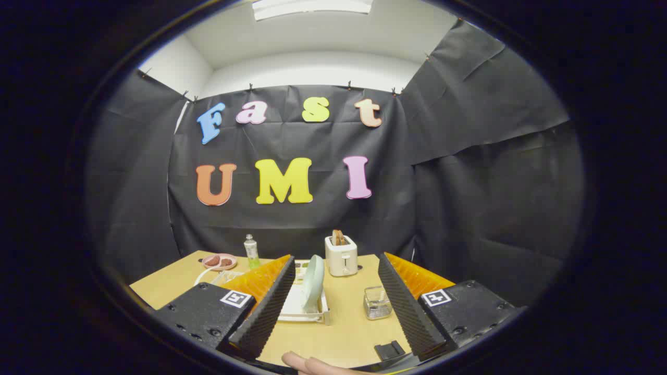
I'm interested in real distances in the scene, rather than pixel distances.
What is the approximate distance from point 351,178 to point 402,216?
0.450m

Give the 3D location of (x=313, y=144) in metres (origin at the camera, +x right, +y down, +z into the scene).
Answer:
(-0.161, -0.349, 1.045)

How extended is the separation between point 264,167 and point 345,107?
2.556ft

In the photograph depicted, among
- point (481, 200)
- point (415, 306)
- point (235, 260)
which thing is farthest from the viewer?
point (235, 260)

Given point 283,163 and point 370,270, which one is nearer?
point 370,270

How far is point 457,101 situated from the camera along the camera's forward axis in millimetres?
574

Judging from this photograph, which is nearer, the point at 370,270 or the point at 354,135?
the point at 370,270

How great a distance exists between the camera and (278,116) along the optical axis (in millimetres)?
997

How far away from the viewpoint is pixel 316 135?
1055 millimetres

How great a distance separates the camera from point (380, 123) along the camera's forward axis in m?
1.150

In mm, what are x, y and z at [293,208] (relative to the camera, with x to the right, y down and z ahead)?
(-264, 114, 967)

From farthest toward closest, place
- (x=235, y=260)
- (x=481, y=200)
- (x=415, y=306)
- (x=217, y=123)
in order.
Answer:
(x=217, y=123)
(x=235, y=260)
(x=481, y=200)
(x=415, y=306)

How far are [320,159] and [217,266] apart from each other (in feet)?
3.052

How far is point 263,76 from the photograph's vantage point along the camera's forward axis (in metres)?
1.015

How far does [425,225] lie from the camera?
94.1 centimetres

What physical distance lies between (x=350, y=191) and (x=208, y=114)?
1288mm

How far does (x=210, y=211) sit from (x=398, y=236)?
4.115 feet

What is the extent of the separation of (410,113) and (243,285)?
4.540 ft

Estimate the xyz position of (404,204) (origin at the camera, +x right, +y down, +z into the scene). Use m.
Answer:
(0.450, 0.106, 1.077)

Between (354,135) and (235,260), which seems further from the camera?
(354,135)

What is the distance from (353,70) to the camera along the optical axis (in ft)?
3.906

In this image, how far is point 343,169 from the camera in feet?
3.478

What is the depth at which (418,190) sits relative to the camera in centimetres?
105.2
